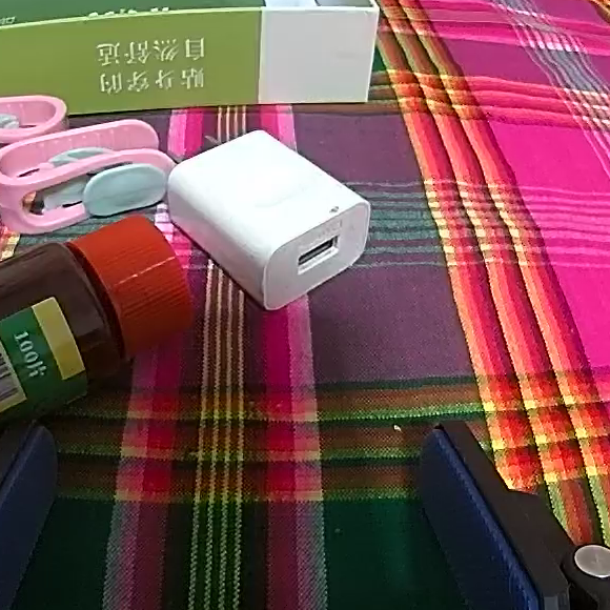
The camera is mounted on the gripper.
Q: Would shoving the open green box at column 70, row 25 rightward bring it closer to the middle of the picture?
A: yes
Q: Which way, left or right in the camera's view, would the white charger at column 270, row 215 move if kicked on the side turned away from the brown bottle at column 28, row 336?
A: left
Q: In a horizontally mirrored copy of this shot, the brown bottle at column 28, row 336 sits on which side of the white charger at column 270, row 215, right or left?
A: right
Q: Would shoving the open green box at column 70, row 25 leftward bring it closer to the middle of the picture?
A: no
